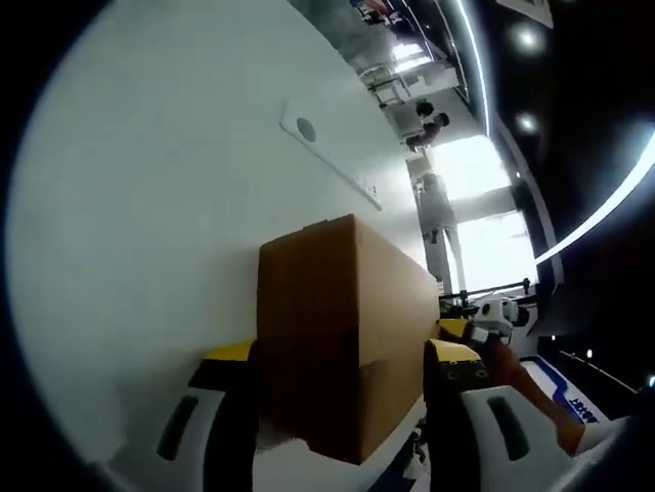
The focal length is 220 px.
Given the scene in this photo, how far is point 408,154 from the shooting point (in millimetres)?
4261

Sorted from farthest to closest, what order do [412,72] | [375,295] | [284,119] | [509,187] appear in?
[509,187]
[412,72]
[284,119]
[375,295]

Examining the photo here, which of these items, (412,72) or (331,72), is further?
(412,72)

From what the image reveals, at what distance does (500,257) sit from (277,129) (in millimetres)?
4667

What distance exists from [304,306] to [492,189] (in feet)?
16.998

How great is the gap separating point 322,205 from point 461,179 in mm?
4962

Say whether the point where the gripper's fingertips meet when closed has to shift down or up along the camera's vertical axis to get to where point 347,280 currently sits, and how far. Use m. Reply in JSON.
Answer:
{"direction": "up", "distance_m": 0.035}

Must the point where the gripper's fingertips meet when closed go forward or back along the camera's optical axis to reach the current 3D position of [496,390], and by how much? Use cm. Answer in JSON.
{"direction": "back", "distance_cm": 7.1}

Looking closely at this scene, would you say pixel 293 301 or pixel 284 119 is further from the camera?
pixel 284 119

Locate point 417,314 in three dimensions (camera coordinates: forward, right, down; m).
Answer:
(0.188, 0.074, 0.059)

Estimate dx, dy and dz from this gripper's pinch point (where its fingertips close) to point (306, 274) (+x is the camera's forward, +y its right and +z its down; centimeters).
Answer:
(0.7, -1.7, -3.6)

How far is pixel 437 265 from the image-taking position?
2093mm

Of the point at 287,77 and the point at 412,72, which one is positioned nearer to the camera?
the point at 287,77

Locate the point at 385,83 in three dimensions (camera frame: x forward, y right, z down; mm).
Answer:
(2607, 742, -2640)

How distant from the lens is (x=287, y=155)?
226 mm

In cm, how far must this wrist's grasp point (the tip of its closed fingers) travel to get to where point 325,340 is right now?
1.6

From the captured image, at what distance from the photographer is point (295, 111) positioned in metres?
0.255

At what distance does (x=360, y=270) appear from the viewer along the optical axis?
0.115 meters

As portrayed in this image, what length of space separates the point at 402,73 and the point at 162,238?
365.3 centimetres

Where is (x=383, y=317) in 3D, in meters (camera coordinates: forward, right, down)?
(0.126, 0.027, 0.040)

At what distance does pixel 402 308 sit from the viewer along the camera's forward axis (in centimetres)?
15.6

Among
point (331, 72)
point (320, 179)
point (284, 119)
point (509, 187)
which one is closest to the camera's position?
point (284, 119)

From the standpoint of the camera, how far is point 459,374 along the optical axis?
7.1 cm

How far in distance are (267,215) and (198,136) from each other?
0.098 metres

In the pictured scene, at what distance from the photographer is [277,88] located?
9.00 inches

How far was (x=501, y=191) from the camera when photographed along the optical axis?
363.8cm

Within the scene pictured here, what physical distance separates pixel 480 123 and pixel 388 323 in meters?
6.227
